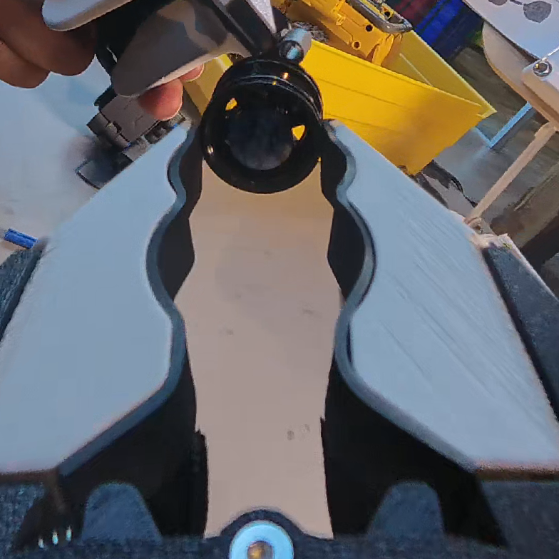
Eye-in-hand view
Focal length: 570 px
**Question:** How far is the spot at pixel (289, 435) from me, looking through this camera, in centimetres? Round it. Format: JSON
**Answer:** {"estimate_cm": 27}

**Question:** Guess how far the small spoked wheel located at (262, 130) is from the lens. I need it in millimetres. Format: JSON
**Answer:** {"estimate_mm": 137}

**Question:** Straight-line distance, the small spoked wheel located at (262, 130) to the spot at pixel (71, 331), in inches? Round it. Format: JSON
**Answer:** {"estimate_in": 3}

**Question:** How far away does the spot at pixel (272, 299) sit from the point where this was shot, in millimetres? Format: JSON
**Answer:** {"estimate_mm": 323}

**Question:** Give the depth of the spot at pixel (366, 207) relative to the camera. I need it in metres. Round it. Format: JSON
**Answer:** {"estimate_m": 0.10}

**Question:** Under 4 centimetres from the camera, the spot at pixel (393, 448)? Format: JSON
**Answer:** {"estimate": false}

